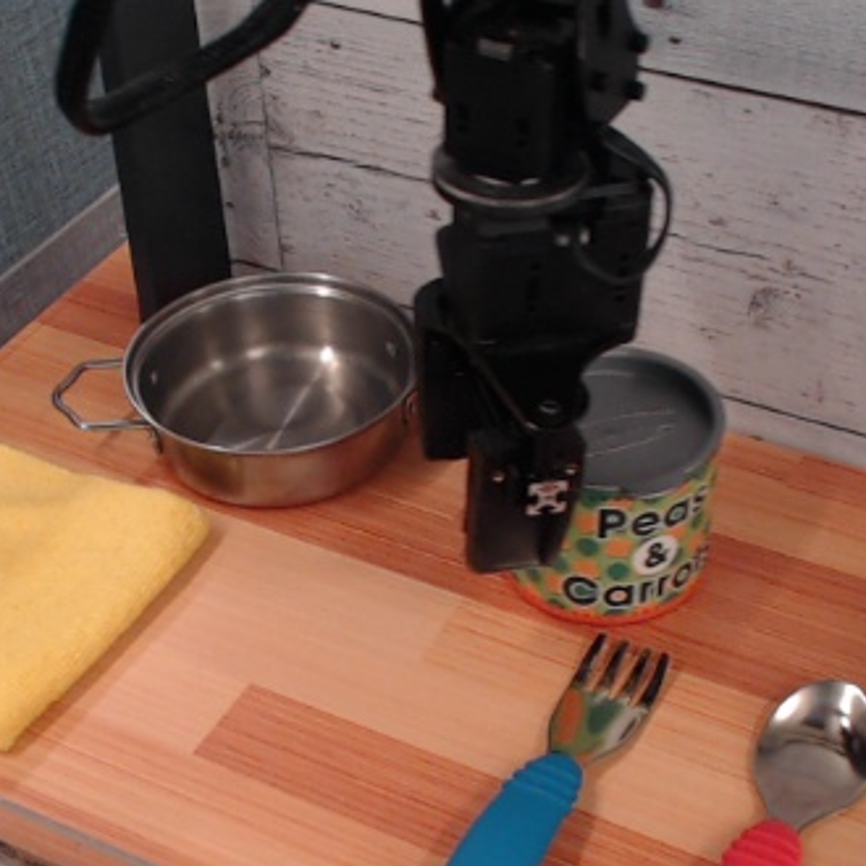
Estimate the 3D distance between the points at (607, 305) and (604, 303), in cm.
0.1
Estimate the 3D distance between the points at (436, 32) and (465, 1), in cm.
1.5
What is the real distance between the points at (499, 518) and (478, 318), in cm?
5.2
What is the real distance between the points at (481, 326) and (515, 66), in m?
0.068
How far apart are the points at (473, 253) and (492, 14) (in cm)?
5.6
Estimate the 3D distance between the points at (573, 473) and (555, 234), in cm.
6.1
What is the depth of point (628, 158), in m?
0.405
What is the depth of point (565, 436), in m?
0.412
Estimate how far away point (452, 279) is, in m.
0.429
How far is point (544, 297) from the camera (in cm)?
41.2
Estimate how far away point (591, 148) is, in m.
0.408
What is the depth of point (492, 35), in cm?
37.0
